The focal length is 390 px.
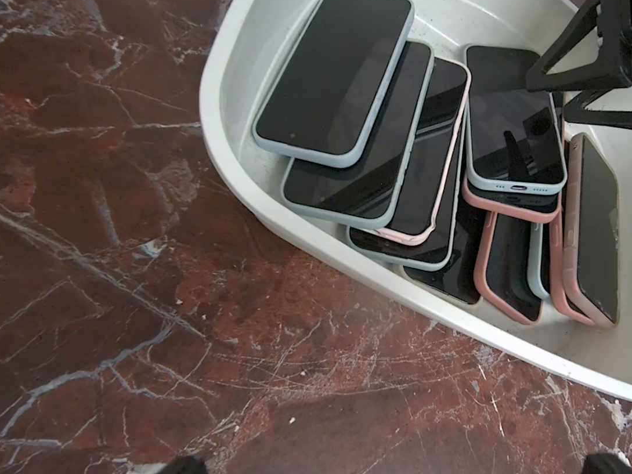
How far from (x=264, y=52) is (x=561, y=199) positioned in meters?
0.245

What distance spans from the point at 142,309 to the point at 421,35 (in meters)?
0.307

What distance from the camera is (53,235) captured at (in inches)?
9.39

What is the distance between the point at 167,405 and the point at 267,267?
3.48 inches

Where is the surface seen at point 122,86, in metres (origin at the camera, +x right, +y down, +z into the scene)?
(-0.115, -0.086, 0.272)

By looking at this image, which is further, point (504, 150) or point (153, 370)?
point (504, 150)

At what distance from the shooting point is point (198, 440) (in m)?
0.221

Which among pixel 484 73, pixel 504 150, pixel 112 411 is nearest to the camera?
pixel 112 411

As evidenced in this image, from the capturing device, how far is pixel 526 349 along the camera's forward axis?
0.192m

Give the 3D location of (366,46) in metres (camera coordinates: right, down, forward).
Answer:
(0.037, -0.125, 0.278)

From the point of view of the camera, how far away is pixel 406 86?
274 millimetres

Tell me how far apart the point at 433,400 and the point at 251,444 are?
0.119m

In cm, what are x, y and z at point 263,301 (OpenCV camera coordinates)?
(-3.0, 3.8, 25.1)

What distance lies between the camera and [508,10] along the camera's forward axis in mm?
323

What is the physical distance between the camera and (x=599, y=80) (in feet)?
0.728

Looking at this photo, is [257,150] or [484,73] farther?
[484,73]

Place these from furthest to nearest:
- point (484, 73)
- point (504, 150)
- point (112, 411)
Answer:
1. point (484, 73)
2. point (504, 150)
3. point (112, 411)

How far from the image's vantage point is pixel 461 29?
35.4cm

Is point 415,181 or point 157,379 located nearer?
point 157,379

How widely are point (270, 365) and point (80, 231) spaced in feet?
0.405

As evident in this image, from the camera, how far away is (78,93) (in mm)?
264

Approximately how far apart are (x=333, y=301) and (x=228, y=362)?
0.071 m

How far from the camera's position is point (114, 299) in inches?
9.26
